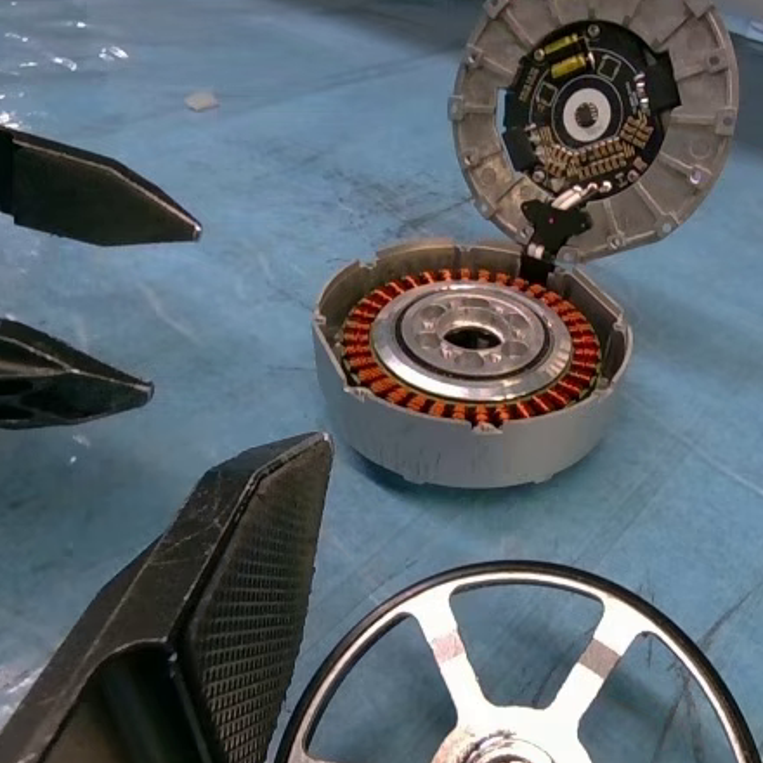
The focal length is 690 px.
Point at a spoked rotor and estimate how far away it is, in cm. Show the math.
Pixel: (521, 718)
Edges: (313, 683), (722, 683)
Apparent span = 722 − 313 = 409 px
Physical span ≈ 7.4 cm
Distance = focal length × physical span / apparent span = 690 × 7.4 / 409 = 12.5 cm
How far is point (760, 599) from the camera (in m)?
0.175
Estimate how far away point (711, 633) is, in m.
0.166
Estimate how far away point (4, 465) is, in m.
0.189
